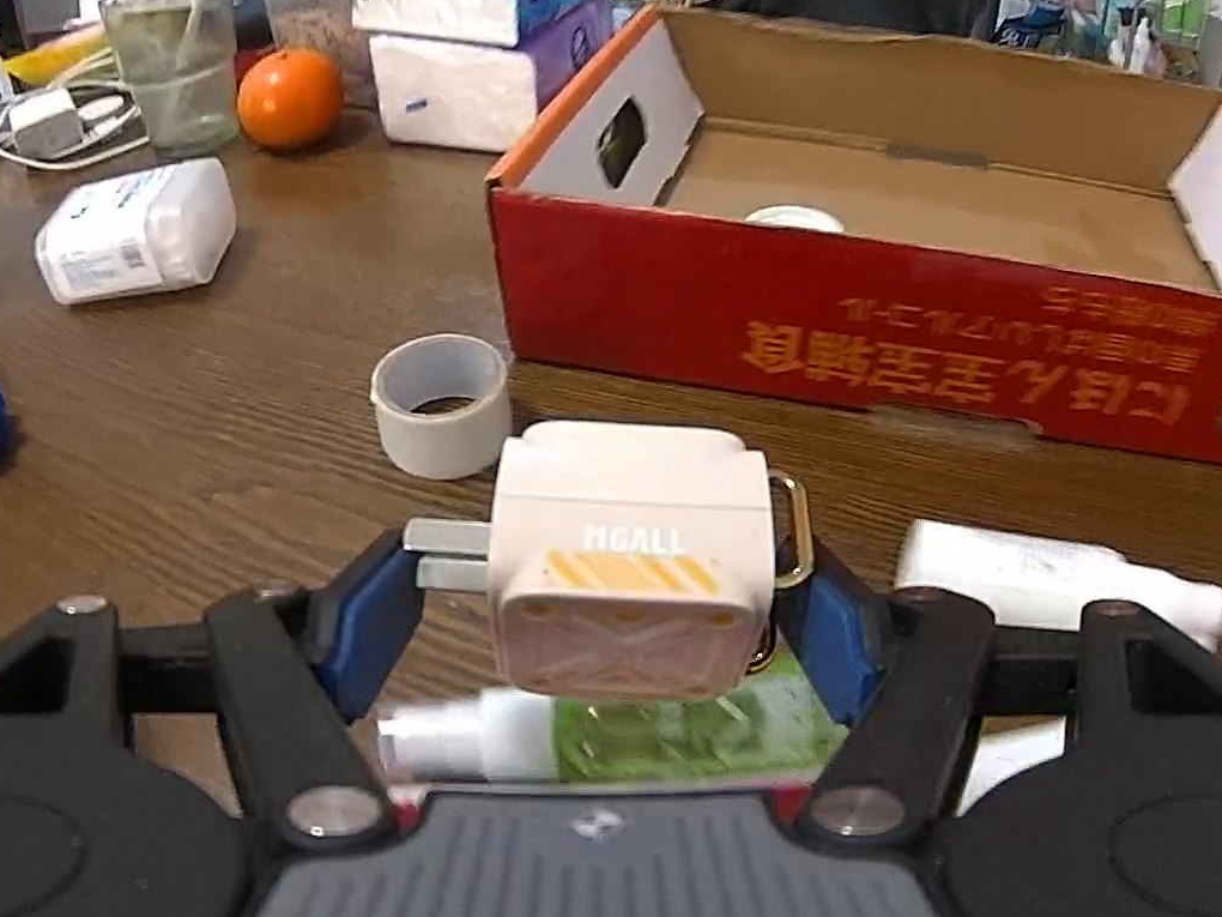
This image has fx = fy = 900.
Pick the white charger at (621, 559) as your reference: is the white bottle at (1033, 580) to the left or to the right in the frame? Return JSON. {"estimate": "right"}
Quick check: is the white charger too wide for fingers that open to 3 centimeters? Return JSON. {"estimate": true}
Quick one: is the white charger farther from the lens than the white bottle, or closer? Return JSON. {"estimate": "closer"}
